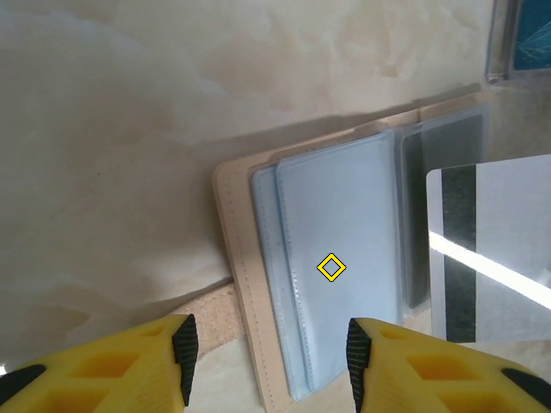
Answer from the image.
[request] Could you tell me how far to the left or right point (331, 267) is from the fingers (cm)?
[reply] Right 2.3 cm
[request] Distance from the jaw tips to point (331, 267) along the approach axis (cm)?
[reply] 4.2 cm
